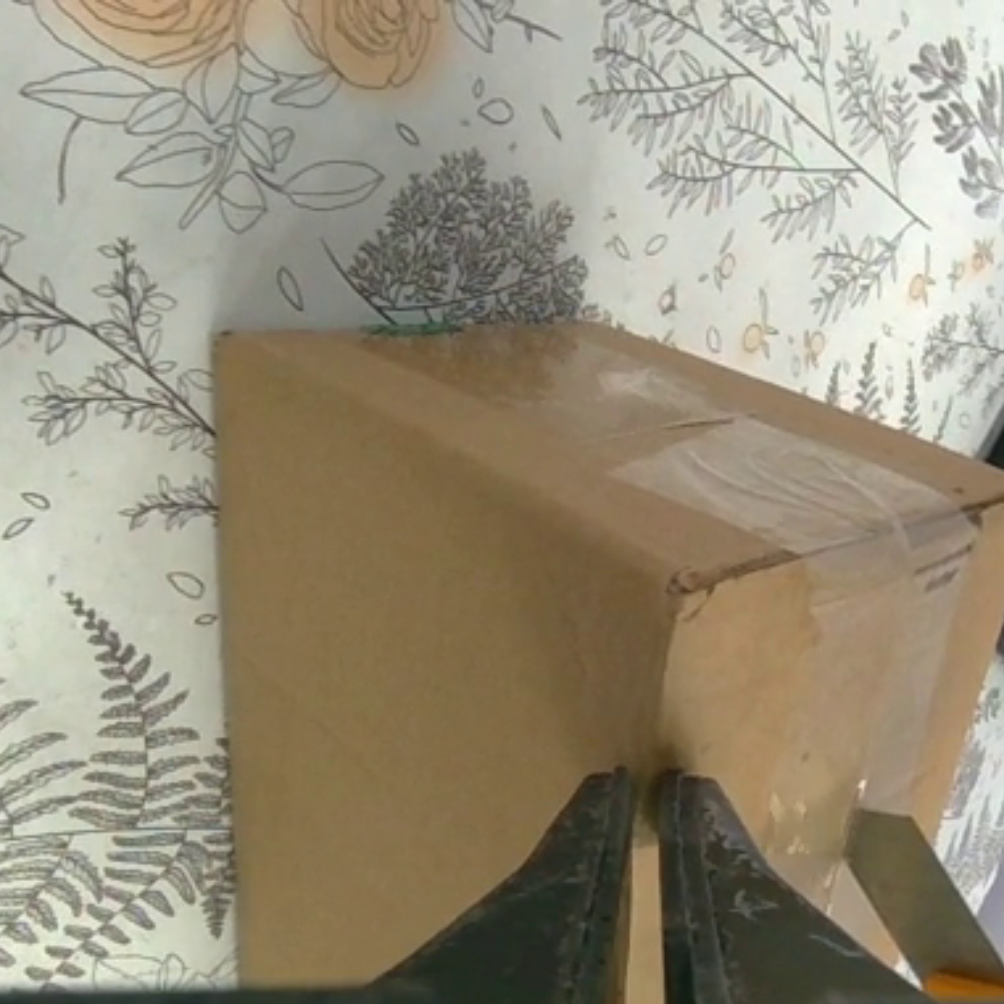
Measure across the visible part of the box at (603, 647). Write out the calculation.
Real size ≈ 14.6 cm
Edge pixels: (228, 660), (994, 635)
Size in pixels = √((994 − 228)² + (660 − 635)²) = 766 px
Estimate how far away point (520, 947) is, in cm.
8.6
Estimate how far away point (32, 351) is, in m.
0.179
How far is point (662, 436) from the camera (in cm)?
18.3
